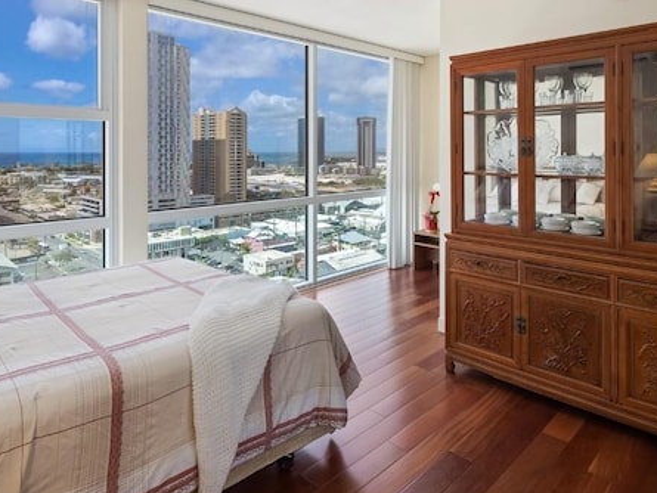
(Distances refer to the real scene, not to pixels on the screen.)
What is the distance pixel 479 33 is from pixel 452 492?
2.73 metres

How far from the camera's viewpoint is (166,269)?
2.76 metres

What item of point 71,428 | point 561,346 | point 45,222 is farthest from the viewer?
point 45,222

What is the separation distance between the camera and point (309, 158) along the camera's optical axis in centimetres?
496

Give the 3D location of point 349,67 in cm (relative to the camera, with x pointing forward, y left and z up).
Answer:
(526, -21, 187)

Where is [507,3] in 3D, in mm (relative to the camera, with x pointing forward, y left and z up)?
(3176, -1111, 1516)

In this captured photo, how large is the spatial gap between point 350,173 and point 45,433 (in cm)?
442

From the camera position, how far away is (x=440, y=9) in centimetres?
354

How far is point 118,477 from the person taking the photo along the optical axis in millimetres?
1544

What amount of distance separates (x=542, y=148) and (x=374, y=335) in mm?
1769

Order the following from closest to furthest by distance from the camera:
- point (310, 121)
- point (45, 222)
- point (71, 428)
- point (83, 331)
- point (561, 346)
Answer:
point (71, 428)
point (83, 331)
point (561, 346)
point (45, 222)
point (310, 121)

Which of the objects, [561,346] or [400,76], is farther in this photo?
[400,76]

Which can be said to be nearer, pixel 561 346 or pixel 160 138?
pixel 561 346

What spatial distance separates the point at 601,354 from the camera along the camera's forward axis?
8.26ft

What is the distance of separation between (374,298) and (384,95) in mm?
2346

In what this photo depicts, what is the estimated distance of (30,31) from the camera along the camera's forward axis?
2995 mm

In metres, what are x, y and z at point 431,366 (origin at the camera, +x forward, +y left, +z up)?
(3.27, -0.65, -0.76)

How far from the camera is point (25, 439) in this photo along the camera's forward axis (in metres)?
1.35

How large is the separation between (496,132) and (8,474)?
2787 mm

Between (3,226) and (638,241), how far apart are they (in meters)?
3.44

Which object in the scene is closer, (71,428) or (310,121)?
(71,428)

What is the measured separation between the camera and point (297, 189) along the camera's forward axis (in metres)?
4.94

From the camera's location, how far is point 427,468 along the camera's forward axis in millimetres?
2210
